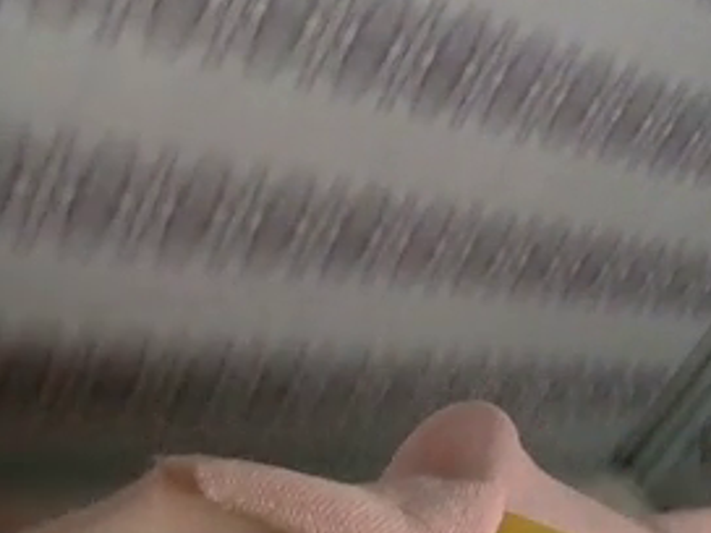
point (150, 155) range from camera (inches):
23.0
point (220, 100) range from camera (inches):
22.8
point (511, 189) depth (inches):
28.8
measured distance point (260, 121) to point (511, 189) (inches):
8.4
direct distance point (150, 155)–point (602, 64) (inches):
12.2
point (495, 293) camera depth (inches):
31.5
